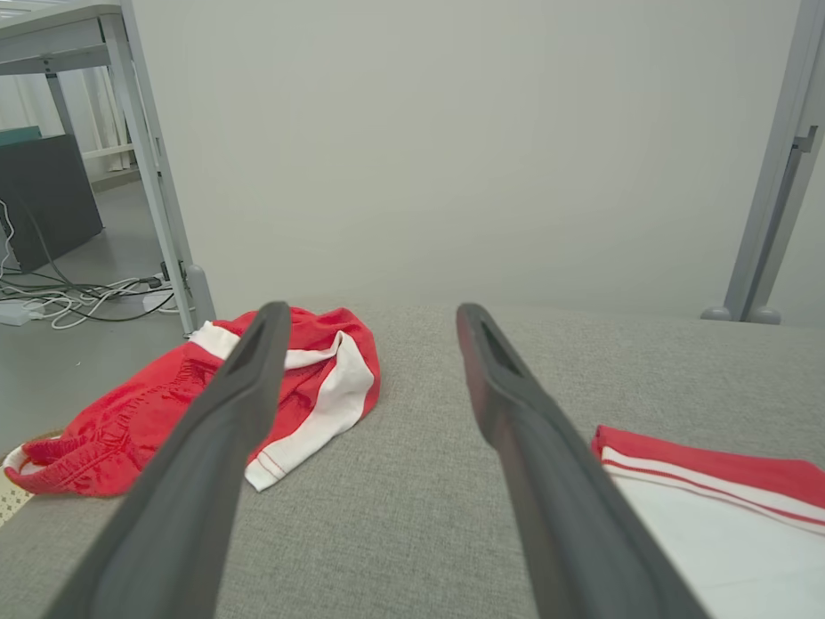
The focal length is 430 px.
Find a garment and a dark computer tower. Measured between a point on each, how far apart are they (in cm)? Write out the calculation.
Garment: at (88, 461), depth ≈ 26.1 cm
Dark computer tower: at (33, 172), depth ≈ 154.7 cm
Offset in the image plane ≈ 123.5 cm
Depth offset = 154.7 - 26.1 = 128.6 cm
Straight-line distance = √(offset in the image plane² + depth offset²) = √(123.5² + 128.6²) = 178.3 cm
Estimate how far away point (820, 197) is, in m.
0.547
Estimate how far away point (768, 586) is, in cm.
17.1
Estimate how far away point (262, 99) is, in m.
0.711
